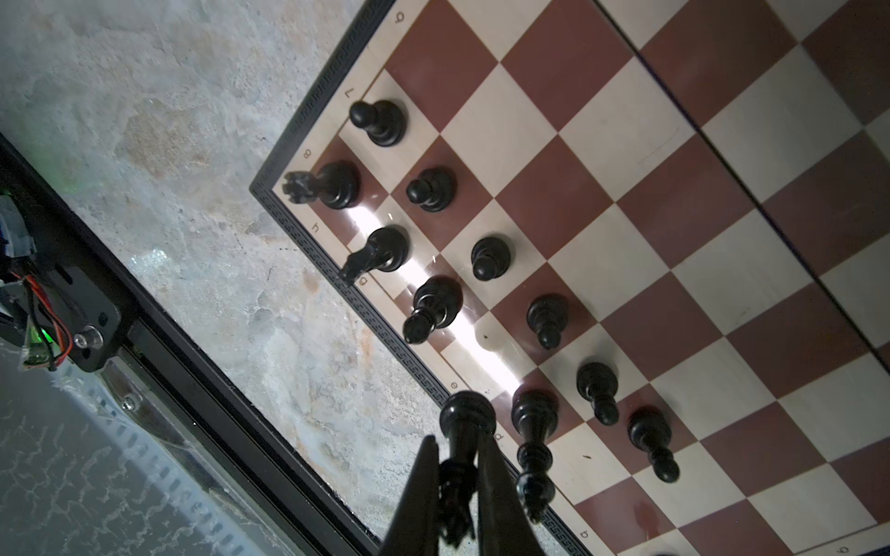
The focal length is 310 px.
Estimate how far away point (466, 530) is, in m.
0.08
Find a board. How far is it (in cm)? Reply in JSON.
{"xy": [653, 153], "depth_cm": 10.7}
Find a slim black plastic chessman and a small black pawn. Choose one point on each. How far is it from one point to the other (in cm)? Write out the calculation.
Slim black plastic chessman: pixel (332, 186), depth ≈ 12.4 cm
Small black pawn: pixel (378, 118), depth ≈ 10.8 cm
Gap across the image ≈ 2.8 cm
Depth gap = 12.4 - 10.8 = 1.6 cm
Total distance = √(gap across the image² + depth gap²) = √(2.8² + 1.6²) = 3.2 cm
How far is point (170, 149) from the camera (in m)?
0.17
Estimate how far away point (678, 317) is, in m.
0.12
